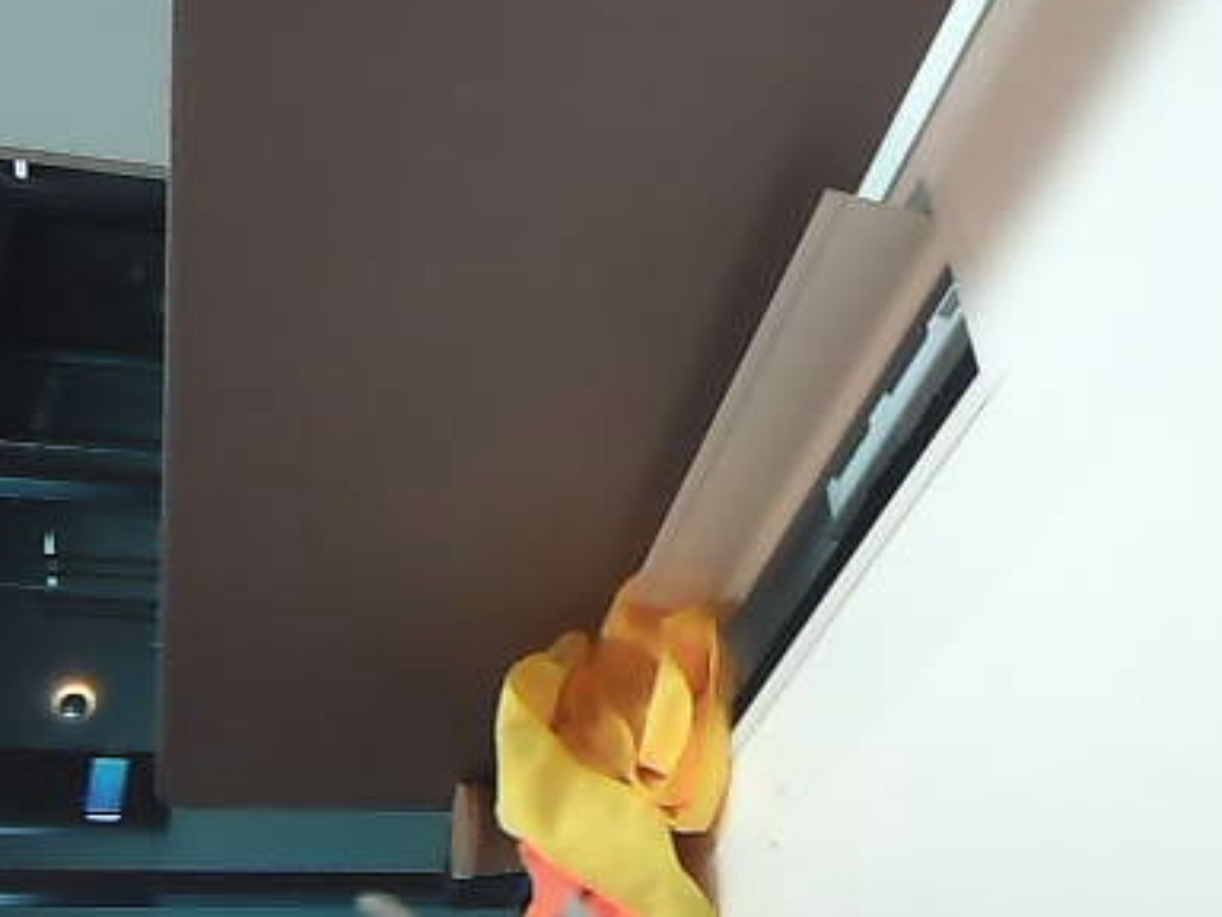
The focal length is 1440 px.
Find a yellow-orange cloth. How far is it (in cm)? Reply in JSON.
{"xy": [615, 724], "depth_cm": 93.8}
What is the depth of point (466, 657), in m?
1.021
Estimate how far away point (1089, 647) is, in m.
0.520
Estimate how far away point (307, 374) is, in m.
0.767
